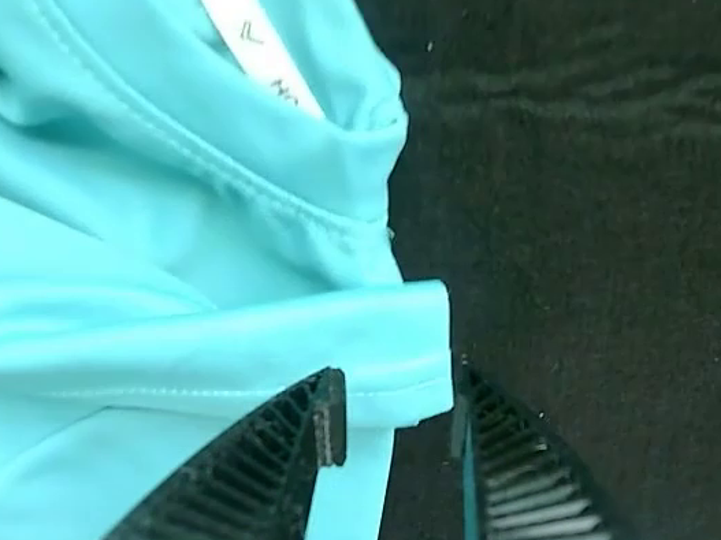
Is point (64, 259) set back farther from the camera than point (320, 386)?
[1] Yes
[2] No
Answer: [1] Yes
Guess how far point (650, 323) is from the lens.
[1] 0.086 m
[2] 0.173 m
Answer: [2] 0.173 m
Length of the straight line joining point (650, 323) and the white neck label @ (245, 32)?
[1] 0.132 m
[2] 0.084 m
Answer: [1] 0.132 m
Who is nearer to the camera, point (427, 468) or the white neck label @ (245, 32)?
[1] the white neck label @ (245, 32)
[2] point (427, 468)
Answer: [1] the white neck label @ (245, 32)
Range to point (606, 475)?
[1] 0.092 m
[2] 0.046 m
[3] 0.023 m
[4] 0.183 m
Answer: [4] 0.183 m
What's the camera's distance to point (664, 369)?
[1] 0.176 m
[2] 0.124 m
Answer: [1] 0.176 m
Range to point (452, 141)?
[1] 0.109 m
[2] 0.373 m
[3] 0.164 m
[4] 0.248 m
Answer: [3] 0.164 m
